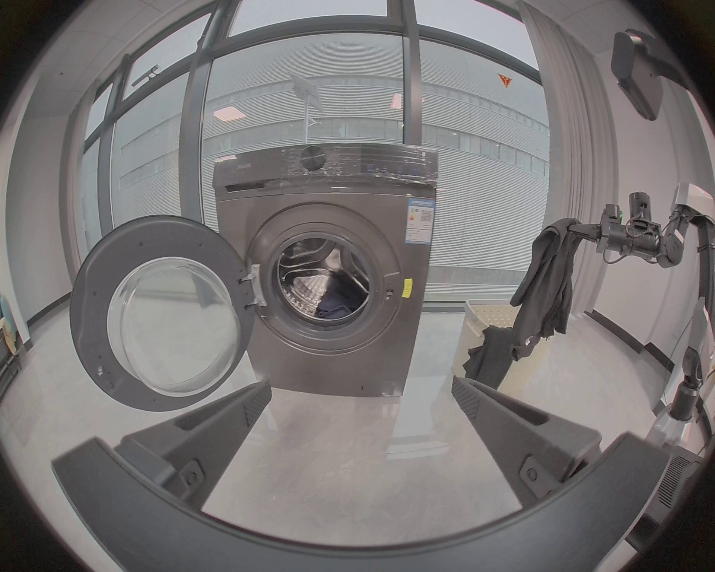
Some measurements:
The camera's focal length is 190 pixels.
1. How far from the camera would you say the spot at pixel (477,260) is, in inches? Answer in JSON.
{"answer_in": 49.9}
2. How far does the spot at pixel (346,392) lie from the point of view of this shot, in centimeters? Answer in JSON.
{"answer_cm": 68.4}
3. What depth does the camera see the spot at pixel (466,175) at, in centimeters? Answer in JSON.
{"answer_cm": 103.9}
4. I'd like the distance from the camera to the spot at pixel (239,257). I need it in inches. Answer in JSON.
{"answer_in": 17.9}
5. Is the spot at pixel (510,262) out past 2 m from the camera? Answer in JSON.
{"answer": false}
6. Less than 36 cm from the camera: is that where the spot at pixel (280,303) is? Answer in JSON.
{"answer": false}
